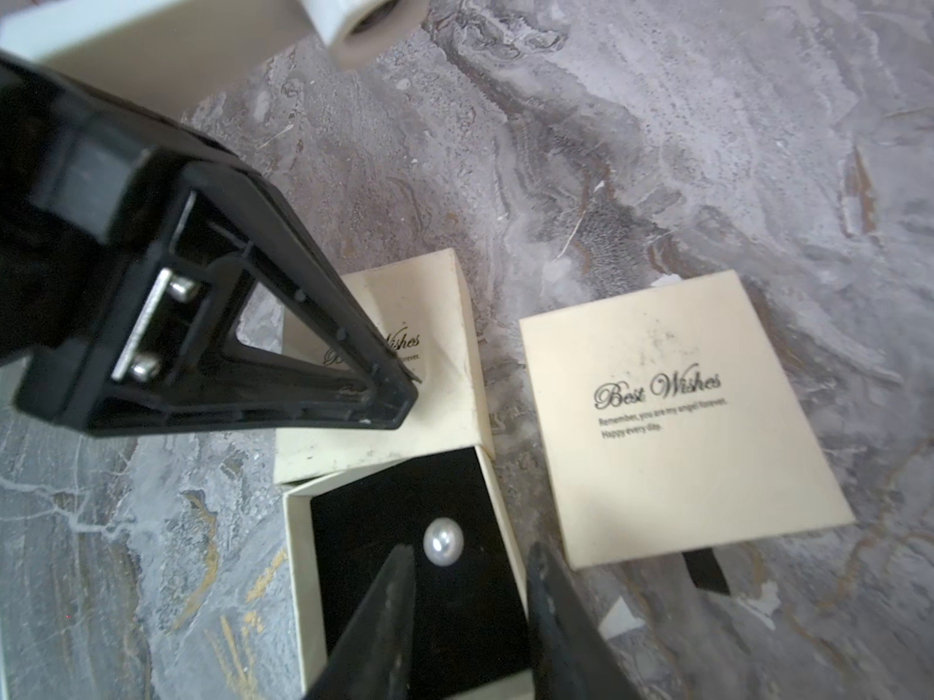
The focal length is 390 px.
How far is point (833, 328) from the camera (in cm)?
15.9
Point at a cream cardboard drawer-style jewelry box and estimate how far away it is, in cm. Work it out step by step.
Position in the image: (373, 482)
Edges: (284, 501), (494, 473)
Size in pixels = sqrt((494 - 284)^2 + (501 - 473)^2) = 212 px
Actual size ≈ 7.7 cm
Distance from the camera = focal length * actual size / size in pixels = 390 * 7.7 / 212 = 14.2 cm
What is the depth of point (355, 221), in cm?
23.0
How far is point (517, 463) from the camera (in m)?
0.162
